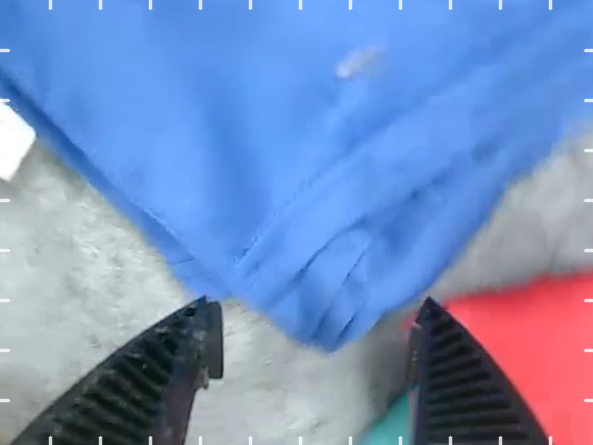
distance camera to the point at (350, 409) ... 8.5 inches.
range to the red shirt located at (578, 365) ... 6.8 inches.
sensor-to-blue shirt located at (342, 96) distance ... 6.7 inches.
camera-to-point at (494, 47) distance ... 6.7 inches.
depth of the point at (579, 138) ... 7.2 inches.
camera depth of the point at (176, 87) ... 6.5 inches.
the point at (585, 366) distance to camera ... 6.8 inches.
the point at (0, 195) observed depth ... 6.9 inches.
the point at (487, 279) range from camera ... 7.8 inches.
